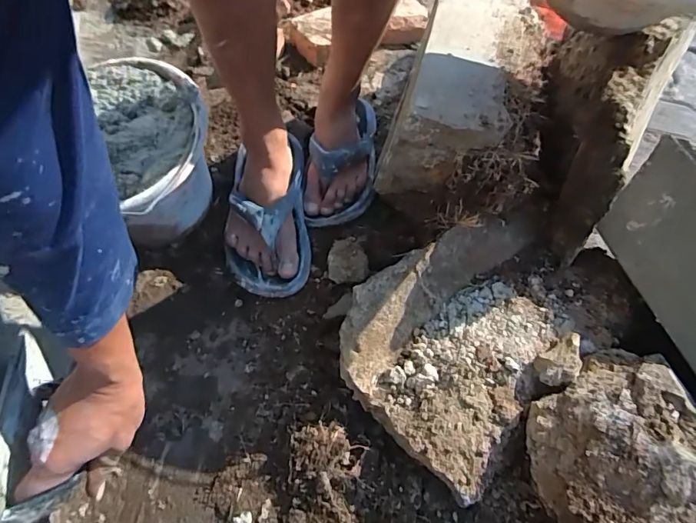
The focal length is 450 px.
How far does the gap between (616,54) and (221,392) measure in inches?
23.62

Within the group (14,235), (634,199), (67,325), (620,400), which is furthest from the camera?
(634,199)

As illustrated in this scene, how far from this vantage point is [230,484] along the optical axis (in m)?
0.489

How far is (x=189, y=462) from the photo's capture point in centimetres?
50.2

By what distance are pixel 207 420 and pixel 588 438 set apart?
1.317ft

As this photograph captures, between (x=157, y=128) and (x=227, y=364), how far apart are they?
0.985 ft

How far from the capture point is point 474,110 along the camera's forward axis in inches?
20.05

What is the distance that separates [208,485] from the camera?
1.608 ft

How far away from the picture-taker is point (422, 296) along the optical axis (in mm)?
510

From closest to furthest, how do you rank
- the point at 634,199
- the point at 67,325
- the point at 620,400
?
the point at 67,325 → the point at 620,400 → the point at 634,199

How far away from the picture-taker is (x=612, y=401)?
419 millimetres

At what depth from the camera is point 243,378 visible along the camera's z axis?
55.6 centimetres

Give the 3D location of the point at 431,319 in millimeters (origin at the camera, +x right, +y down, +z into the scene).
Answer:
(95, 66, 513)

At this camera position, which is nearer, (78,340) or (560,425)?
(78,340)

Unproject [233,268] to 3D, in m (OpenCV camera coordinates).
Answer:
(-0.153, 0.010, 0.602)

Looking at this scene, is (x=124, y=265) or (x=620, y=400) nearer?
(x=124, y=265)

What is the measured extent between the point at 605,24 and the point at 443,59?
0.569 ft

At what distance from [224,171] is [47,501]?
0.483 m

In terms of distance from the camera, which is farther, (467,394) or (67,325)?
(467,394)

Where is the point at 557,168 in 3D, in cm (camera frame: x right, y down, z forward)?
(26.0, -11.5, 56.0)

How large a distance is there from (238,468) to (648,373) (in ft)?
1.409

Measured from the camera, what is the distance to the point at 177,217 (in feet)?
1.928

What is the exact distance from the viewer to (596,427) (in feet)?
1.336
